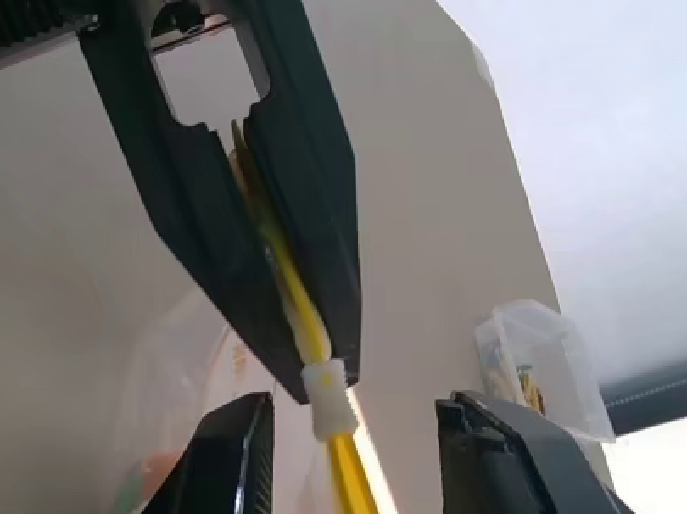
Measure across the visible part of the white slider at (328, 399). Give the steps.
True size ≈ 1.2 cm
Endpoints: (319, 363), (338, 435)
Size in pixels = √((338 − 319)² + (435 − 363)²) = 74 px
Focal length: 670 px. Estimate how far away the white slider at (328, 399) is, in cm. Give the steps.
Depth = focal length × true size ÷ size in pixels = 670 × 1.2 ÷ 74 = 10.9 cm
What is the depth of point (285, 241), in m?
0.110
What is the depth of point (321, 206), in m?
0.107
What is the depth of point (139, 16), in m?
0.108
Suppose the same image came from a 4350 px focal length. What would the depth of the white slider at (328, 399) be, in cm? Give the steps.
Depth = focal length × true size ÷ size in pixels = 4350 × 1.2 ÷ 74 = 70.5 cm
